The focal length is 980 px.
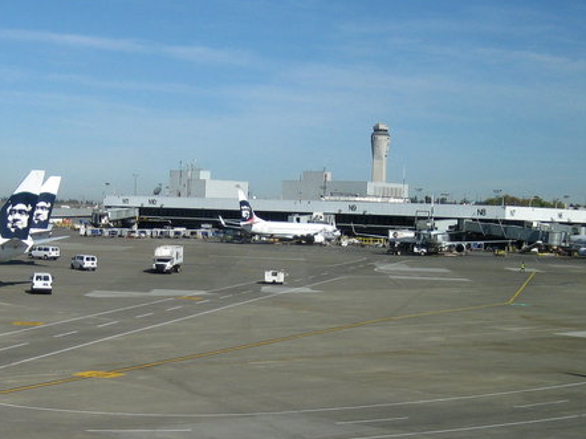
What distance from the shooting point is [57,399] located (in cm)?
3962

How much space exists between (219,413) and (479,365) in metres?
19.6

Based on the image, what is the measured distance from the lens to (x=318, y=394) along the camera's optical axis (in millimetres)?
42640

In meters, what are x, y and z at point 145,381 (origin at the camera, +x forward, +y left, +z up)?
(44.83, 6.89, -7.55)

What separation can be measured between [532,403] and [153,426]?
54.3 ft

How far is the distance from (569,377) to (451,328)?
20353 millimetres

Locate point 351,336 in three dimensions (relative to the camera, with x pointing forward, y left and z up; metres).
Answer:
(64.08, -3.84, -7.68)

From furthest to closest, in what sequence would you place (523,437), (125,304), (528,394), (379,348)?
(125,304) > (379,348) > (528,394) > (523,437)

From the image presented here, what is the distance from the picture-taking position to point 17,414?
119 feet

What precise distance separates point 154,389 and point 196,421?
7.09m

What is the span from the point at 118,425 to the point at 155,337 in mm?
25157

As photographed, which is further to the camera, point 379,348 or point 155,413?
point 379,348

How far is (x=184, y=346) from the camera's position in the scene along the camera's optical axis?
56.8 meters

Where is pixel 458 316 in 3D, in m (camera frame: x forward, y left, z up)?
(77.34, -12.86, -7.66)

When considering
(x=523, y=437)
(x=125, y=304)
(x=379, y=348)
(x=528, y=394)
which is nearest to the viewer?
(x=523, y=437)

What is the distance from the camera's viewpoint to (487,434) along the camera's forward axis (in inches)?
1377

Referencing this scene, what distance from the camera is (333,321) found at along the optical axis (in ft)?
235

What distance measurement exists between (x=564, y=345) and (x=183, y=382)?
27.8 m

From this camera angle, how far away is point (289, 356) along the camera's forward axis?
179 ft

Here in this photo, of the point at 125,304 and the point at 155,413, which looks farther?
the point at 125,304

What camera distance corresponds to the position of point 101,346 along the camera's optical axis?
182 ft

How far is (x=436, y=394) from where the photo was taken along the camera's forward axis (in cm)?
4339
